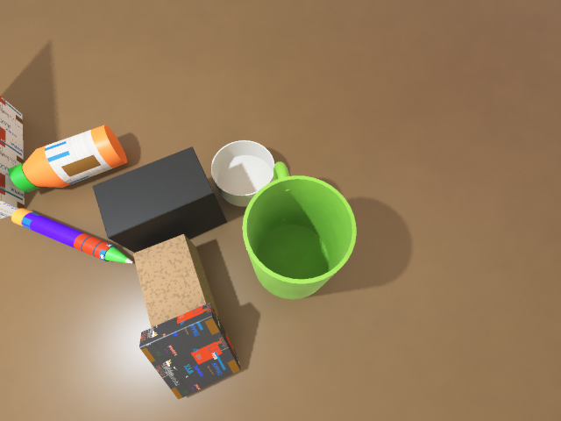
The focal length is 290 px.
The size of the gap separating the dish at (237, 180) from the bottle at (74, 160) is 10.6 centimetres.
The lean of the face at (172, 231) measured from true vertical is 0 deg.
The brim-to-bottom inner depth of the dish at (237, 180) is 2.8 centimetres.
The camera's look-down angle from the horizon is 68 deg.
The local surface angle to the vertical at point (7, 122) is 0 deg.
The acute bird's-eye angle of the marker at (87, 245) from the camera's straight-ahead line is 71 deg.
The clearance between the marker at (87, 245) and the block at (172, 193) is 1.1 centimetres.
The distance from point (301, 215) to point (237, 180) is 9.7 centimetres.
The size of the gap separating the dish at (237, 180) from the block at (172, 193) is 0.6 centimetres.
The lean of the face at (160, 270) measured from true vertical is 90 deg.
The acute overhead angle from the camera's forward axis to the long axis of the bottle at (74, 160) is 62 deg.
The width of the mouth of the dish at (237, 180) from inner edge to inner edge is 6.8 centimetres.
